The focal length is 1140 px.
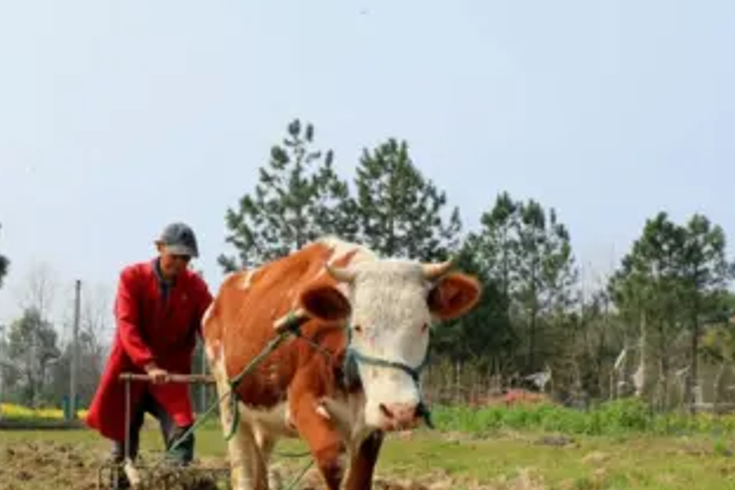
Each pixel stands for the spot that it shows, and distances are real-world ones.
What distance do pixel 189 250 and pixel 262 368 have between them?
1.50 m

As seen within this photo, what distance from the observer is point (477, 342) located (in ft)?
139

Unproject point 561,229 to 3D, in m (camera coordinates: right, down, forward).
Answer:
(8.86, -0.66, 53.16)

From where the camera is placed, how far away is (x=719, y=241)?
54.1 m

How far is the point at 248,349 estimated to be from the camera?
21.5 ft

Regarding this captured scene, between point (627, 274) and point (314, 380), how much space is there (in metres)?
46.4

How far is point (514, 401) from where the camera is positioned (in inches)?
1060

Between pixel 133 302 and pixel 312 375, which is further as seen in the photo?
pixel 133 302

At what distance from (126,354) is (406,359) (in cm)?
331

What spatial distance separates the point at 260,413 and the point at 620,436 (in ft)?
42.0

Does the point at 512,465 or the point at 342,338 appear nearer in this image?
the point at 342,338

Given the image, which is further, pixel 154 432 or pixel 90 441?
pixel 154 432

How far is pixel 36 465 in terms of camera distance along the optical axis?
11425 mm

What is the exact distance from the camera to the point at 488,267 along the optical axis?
49961 mm

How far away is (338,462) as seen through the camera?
566 cm

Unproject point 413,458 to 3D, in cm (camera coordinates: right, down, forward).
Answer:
(57, 269, 1433)

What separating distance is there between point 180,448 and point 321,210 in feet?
119

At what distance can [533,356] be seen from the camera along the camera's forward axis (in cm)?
4910

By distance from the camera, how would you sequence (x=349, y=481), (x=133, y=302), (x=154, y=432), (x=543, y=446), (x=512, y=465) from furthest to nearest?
(x=154, y=432)
(x=543, y=446)
(x=512, y=465)
(x=133, y=302)
(x=349, y=481)

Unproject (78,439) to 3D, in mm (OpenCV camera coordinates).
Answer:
(-5076, 3417, 19707)

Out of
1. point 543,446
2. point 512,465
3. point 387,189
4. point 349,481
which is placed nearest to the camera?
point 349,481

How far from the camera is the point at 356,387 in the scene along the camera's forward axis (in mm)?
5725

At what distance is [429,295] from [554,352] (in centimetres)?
4429
